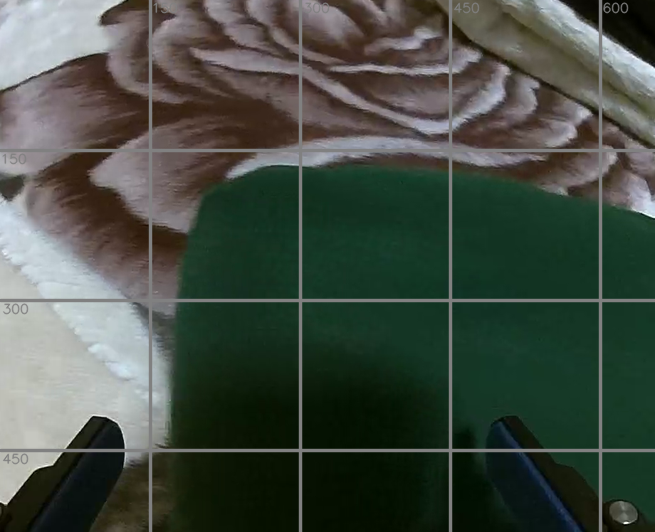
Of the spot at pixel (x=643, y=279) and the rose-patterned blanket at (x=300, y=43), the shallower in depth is the spot at pixel (x=643, y=279).
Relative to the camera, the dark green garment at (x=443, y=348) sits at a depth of 13.8 cm.
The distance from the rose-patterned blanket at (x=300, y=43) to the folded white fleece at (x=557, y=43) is 20.6 cm.
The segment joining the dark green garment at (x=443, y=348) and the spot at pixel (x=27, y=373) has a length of 23.2 cm.
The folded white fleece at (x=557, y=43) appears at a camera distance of 28.1 cm.
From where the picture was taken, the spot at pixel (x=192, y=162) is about 26.7 cm away.
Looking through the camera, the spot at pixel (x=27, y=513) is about 6.0 cm away.
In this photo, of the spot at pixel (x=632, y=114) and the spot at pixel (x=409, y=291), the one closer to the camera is the spot at pixel (x=409, y=291).
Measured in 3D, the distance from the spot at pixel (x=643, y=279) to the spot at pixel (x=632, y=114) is 24.4 cm.
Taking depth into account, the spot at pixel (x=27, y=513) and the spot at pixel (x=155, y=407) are 15.6 cm apart.
